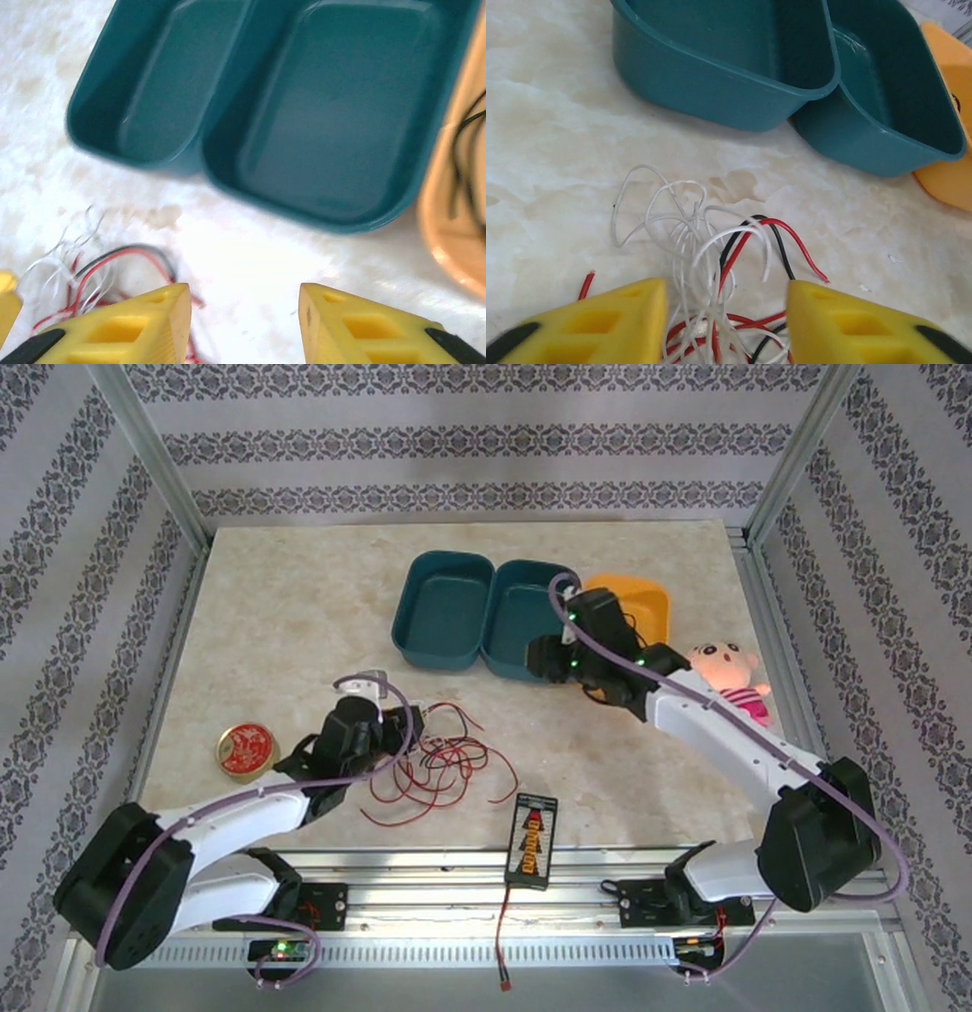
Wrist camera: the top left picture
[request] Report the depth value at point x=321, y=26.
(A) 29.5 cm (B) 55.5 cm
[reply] (A) 29.5 cm
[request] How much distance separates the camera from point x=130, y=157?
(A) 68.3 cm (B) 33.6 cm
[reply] (B) 33.6 cm
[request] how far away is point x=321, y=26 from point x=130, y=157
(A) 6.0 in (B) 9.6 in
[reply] (B) 9.6 in
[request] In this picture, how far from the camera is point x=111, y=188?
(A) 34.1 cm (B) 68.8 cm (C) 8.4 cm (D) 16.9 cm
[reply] (A) 34.1 cm
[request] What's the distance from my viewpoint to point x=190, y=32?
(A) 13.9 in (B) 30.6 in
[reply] (A) 13.9 in
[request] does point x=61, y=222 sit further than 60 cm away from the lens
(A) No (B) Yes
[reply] (A) No
